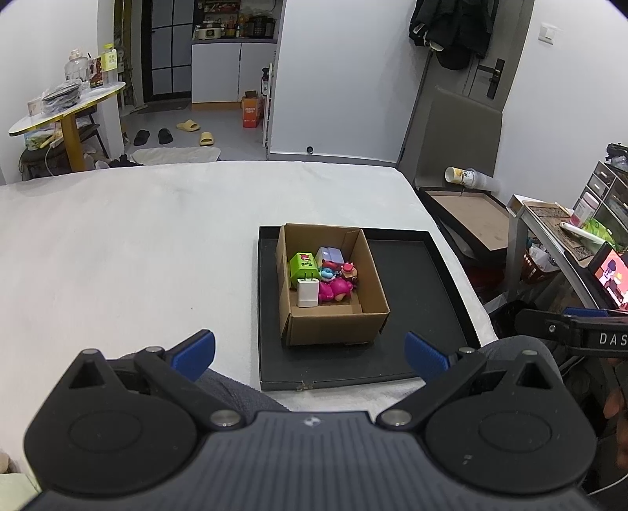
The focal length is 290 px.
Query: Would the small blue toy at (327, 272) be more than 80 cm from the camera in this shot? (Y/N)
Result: N
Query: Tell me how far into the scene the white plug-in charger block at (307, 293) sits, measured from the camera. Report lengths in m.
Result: Roughly 0.473 m.
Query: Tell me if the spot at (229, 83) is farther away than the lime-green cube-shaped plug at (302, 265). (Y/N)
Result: Y
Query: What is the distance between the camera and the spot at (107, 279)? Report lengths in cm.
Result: Depth: 46.8 cm.
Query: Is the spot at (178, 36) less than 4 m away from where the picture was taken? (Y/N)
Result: Y
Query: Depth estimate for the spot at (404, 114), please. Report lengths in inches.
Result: Somewhere near 63.3 in.
